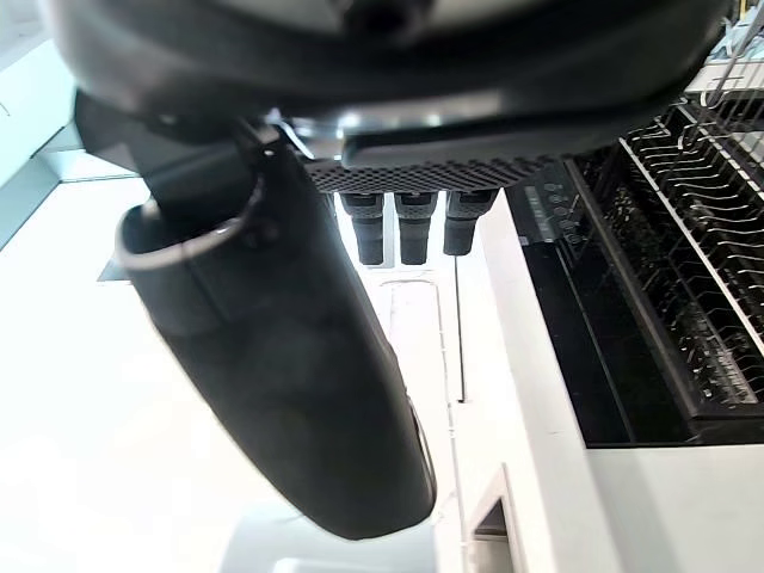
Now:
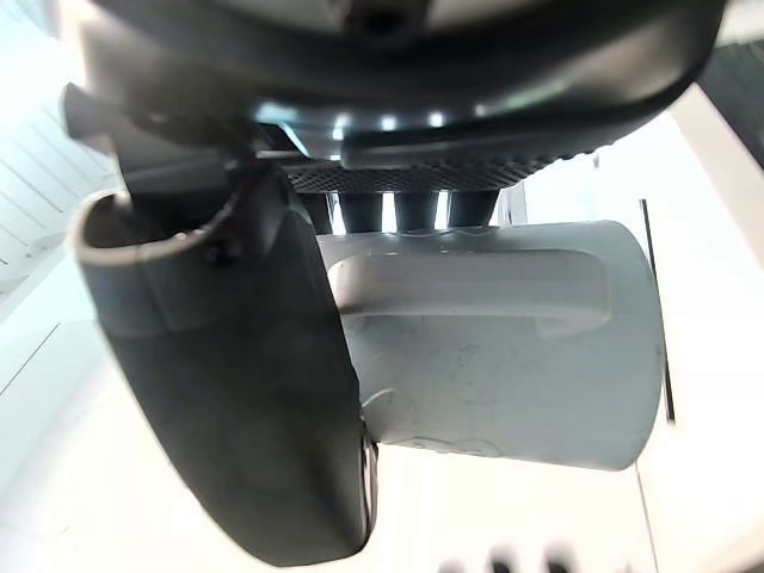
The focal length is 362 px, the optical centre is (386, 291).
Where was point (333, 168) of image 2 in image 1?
on the gripper
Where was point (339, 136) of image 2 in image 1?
on the gripper
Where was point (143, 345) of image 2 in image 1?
on the gripper
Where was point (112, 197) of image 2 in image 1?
on the gripper
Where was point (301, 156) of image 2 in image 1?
on the gripper
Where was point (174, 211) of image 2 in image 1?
on the gripper
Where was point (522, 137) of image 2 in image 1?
on the gripper
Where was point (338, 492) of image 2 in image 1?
on the gripper
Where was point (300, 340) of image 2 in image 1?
on the gripper
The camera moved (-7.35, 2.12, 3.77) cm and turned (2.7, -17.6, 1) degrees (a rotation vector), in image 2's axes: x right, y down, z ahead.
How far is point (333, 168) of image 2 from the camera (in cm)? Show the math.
In image 1: it moves with the camera, so can't triangulate
Depth ≈ 7.6 cm
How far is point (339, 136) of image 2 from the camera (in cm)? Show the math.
In image 1: it moves with the camera, so can't triangulate
Depth ≈ 5.6 cm
